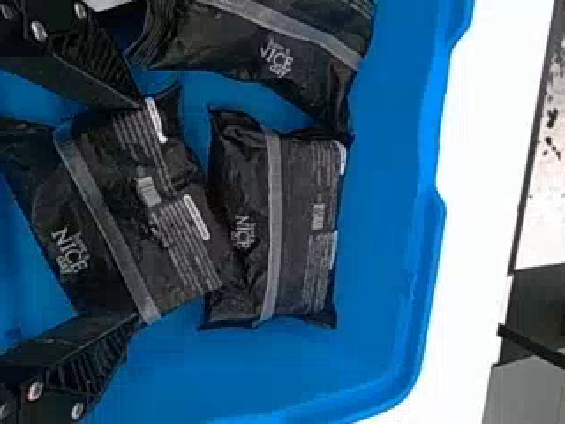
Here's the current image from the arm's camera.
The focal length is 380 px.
(1) Would you say the spot at pixel [442, 45] sits under 360 millimetres away from the camera?
Solution: yes
(2) Would you say the black packet near [108, 216] sits under 70 millimetres away from the camera?
Solution: no
(3) Would you say the spot at pixel [16, 255] sits under 300 millimetres away from the camera?
Solution: yes
(4) Would you say the spot at pixel [191, 68] sits under 88 millimetres away from the camera?
Solution: no
(5) Would you say the spot at pixel [184, 299] sits under 130 millimetres away from the camera?
Solution: no
(6) Would you say the spot at pixel [52, 225] sits under 200 millimetres away from the camera?
Solution: yes
(7) How far off is the spot at pixel [71, 135] from whoever took this picture, in millimeters?
Solution: 165 millimetres, roughly.
(8) camera to the spot at pixel [489, 242] distance pls
Use millimeters.
Solution: The camera is 345 millimetres from the spot at pixel [489, 242].
